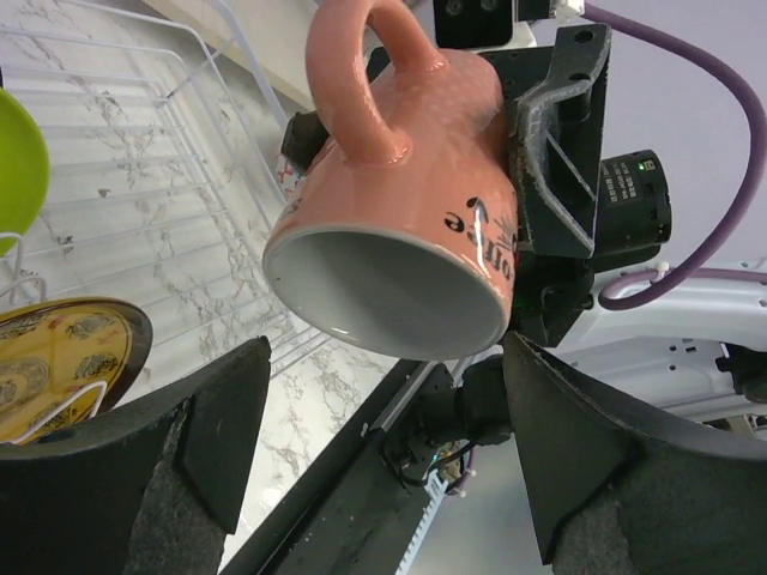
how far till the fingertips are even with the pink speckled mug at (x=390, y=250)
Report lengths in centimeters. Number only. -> 2.0
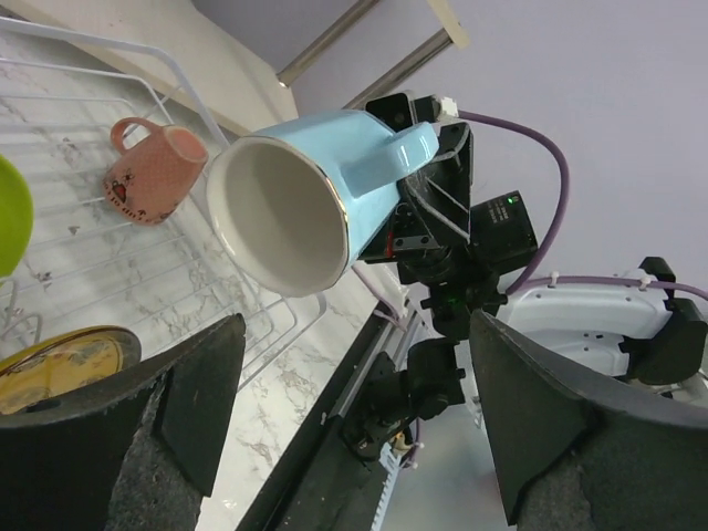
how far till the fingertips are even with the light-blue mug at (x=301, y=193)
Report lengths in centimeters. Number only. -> 8.5
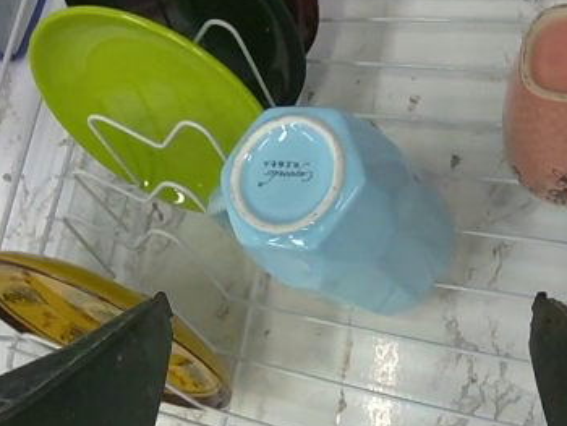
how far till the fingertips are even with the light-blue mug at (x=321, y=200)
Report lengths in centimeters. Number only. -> 7.7
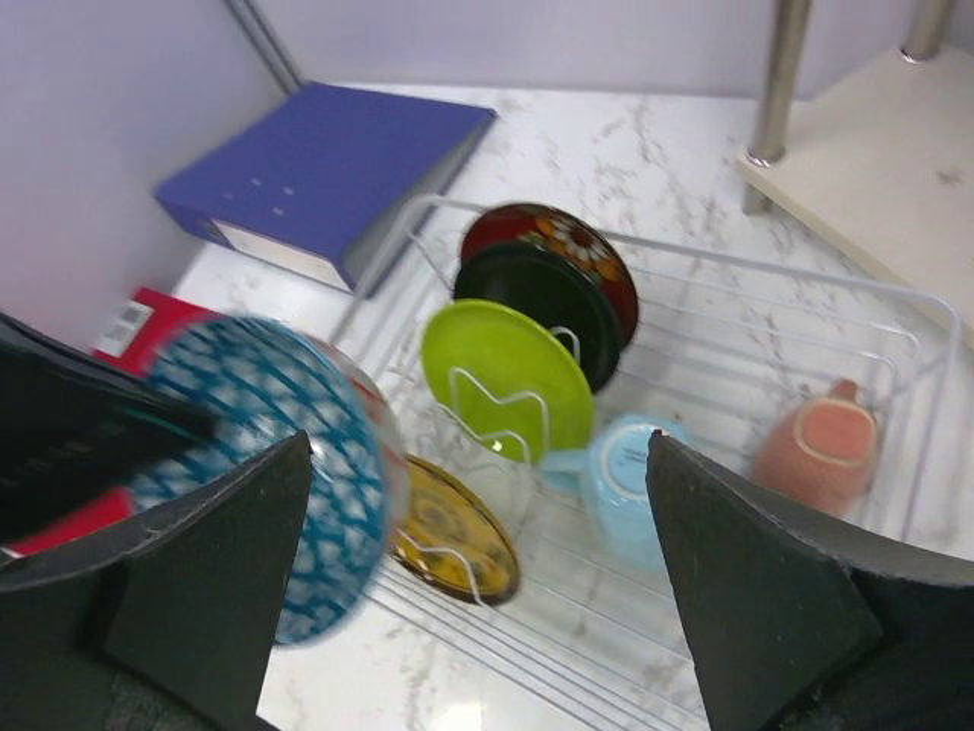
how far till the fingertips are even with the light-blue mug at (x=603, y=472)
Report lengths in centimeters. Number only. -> 9.3
